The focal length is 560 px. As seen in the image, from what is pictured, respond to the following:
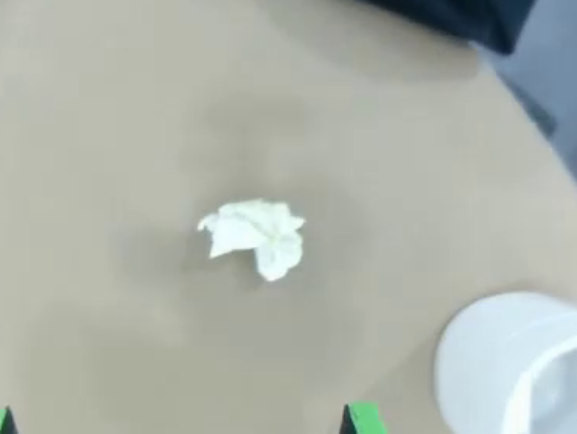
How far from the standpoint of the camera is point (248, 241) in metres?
0.410

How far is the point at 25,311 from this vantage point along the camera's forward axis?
418mm

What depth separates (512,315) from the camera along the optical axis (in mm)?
392

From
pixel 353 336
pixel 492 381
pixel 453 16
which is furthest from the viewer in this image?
pixel 353 336

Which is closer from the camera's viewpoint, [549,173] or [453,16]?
[453,16]

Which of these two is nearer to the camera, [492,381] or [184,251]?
[492,381]

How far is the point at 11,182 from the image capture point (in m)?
0.411

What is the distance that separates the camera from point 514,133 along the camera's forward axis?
447 mm

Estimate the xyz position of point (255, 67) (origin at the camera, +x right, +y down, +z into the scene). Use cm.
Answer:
(-2.3, -11.5, 42.6)

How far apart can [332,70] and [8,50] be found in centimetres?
25.7

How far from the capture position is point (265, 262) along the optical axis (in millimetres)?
414

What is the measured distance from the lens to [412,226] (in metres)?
0.443

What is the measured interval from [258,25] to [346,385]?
0.961 ft

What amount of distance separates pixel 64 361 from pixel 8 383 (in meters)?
0.057

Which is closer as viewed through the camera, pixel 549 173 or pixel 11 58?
pixel 11 58

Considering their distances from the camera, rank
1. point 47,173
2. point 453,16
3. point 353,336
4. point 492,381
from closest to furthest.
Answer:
point 492,381 → point 453,16 → point 47,173 → point 353,336

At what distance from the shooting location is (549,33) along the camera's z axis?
4.515 ft

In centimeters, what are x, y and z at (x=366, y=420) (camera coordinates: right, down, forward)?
(1.8, 4.6, 12.3)

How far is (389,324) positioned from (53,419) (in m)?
0.291

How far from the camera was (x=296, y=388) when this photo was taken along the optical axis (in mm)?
442

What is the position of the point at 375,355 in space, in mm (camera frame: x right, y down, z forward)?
(72, 110, 446)

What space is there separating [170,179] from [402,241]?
186mm

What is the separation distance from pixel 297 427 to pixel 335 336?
8.2 centimetres
